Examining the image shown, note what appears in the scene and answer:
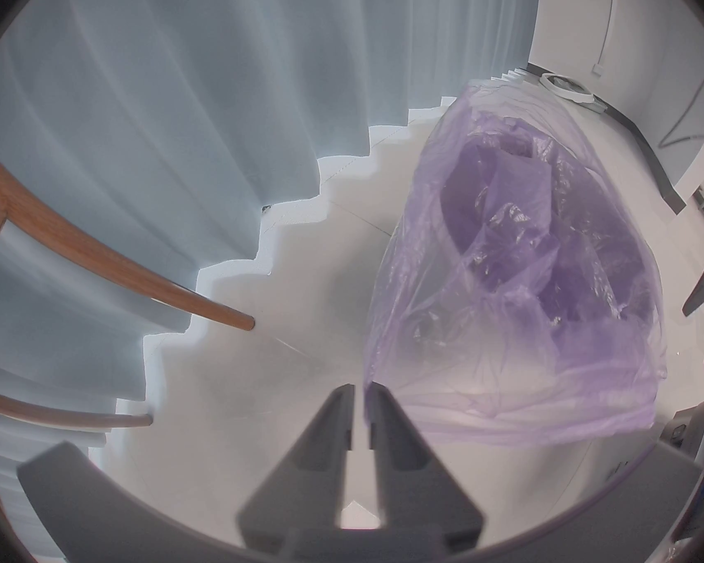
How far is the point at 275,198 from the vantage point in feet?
1.50

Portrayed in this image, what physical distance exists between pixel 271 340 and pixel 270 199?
313 mm

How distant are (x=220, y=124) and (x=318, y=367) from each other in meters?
0.47

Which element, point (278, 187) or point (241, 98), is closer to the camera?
point (241, 98)

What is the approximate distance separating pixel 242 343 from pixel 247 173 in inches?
13.70

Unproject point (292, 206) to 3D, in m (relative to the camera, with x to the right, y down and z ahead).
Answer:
(-0.150, -0.188, 0.510)

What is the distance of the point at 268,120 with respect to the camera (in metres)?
0.31

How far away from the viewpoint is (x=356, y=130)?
1.465 feet

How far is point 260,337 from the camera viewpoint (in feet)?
1.27

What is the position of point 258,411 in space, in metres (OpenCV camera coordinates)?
(-0.171, 0.238, 0.337)

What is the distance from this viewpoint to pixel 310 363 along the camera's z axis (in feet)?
1.16

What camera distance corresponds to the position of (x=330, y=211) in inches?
18.92

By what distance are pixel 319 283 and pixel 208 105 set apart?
0.39 metres

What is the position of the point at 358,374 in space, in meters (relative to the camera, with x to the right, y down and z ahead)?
(0.010, 0.154, 0.336)

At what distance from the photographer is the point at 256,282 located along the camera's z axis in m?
0.44

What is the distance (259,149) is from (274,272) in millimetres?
249

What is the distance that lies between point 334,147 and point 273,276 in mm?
362

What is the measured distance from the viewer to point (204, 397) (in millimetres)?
363

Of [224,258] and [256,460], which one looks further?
[224,258]

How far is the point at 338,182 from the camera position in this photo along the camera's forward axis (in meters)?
0.53

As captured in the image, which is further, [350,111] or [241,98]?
[350,111]
